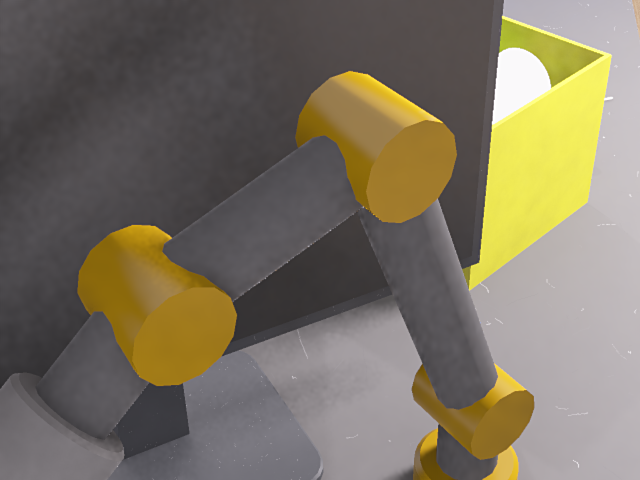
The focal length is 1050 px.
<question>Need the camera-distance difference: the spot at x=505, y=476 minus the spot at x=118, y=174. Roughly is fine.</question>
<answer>4 inches</answer>
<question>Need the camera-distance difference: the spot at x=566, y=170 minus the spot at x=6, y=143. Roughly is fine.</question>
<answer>16 inches</answer>
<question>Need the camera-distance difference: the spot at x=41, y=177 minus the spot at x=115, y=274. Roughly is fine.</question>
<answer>4 inches</answer>
